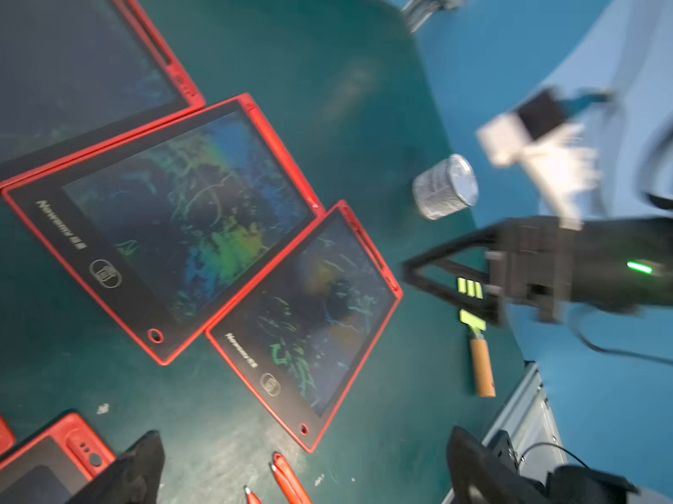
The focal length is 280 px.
<question>What's the offset between my fingertips and the silver can at pixel (445,188), per axis of my own frame? (Unit: mm) Digits only. Count right and down and forward as positive.</question>
<answer>+194, -10, +337</answer>
